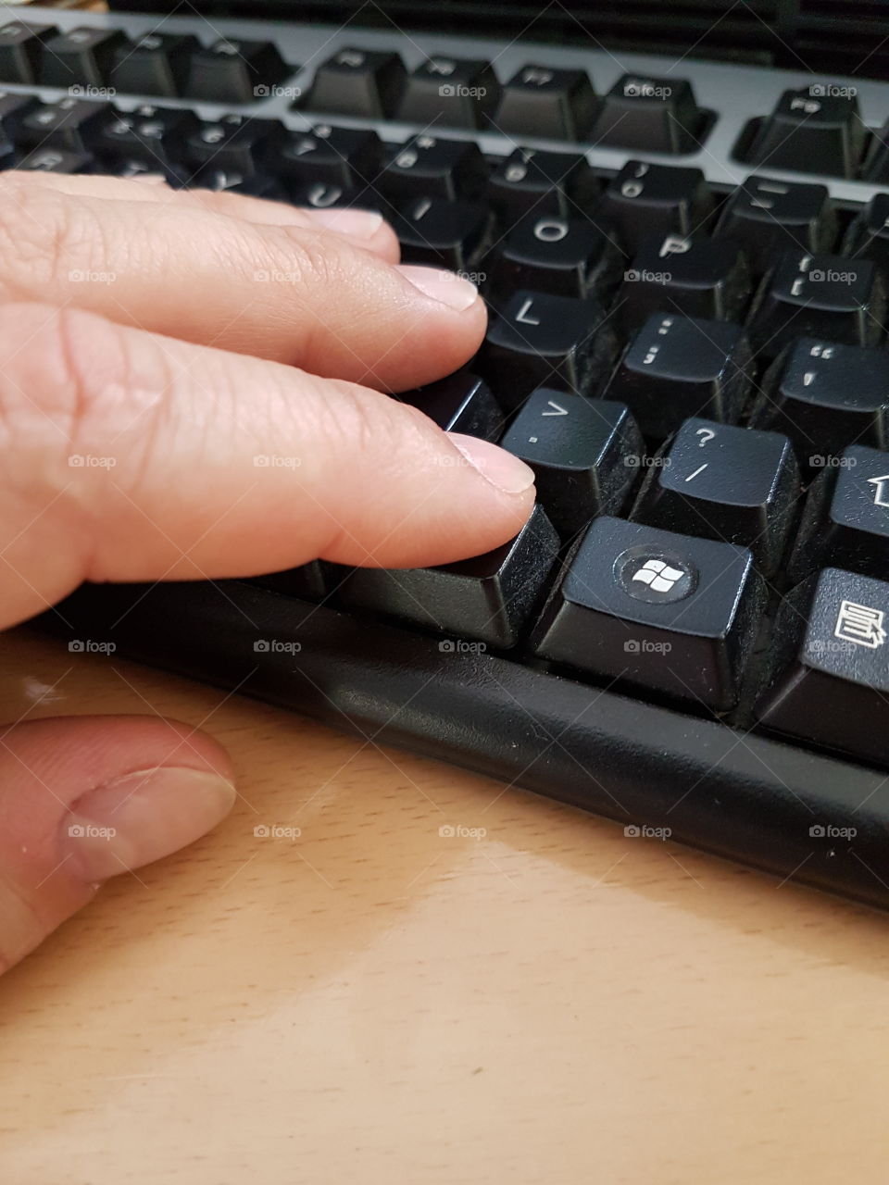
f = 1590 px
**Does the gap between the lens and pixel x=381, y=488 exceed 0.1m?**
Yep

**Does the gap between the lens and the question mark key at x=724, y=487 exceed 0.25m?**
Nope

**Does the gap between the lens and the keyboard key at x=656, y=612 exceed 0.3m?**
Nope

